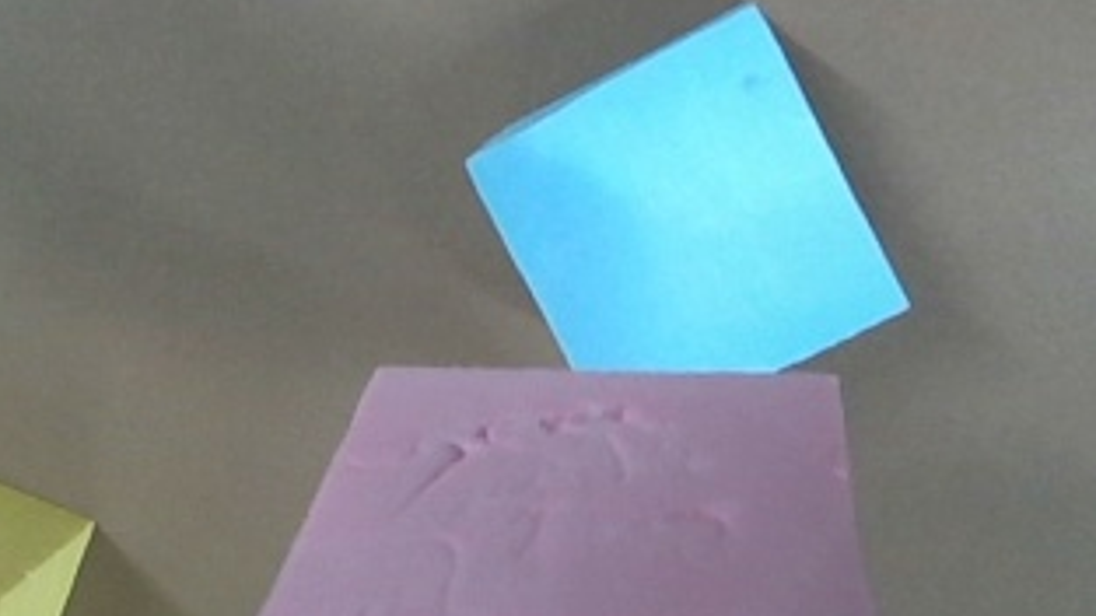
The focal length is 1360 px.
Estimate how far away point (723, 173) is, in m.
0.241
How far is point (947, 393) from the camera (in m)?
0.304
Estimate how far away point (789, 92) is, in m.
0.238
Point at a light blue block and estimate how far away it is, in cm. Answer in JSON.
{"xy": [677, 218], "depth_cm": 24.2}
